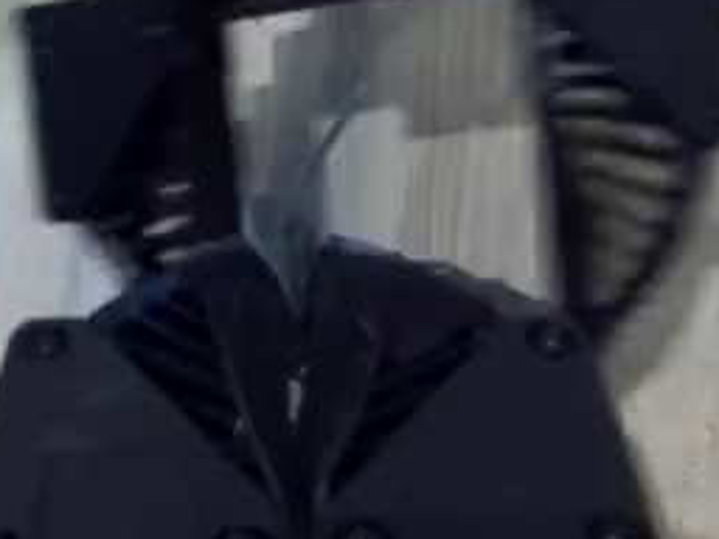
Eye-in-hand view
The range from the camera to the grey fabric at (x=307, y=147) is 33 cm.
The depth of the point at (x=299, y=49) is 33 cm.
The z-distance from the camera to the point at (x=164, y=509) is 12 cm.
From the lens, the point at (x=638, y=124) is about 21 cm away.
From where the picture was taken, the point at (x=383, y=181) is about 32 cm away.
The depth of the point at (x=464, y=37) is 32 cm.
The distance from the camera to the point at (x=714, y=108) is 20 cm.
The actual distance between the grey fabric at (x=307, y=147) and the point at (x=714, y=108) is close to 15 cm.
